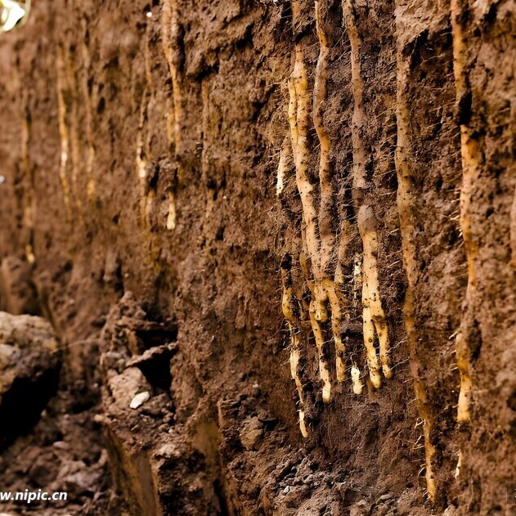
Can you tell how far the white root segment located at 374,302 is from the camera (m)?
approximately 1.77 m
